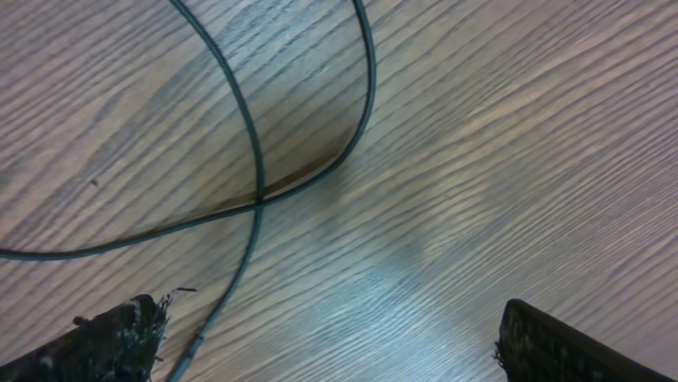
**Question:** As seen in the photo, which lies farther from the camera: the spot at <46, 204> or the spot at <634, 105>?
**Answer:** the spot at <634, 105>

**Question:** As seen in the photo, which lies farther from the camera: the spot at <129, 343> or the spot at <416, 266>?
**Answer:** the spot at <416, 266>

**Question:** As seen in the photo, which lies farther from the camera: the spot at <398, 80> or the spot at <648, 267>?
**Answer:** the spot at <648, 267>

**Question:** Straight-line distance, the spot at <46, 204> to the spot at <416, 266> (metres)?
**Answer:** around 0.230 metres

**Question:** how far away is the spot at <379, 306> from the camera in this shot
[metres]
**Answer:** around 0.240 metres

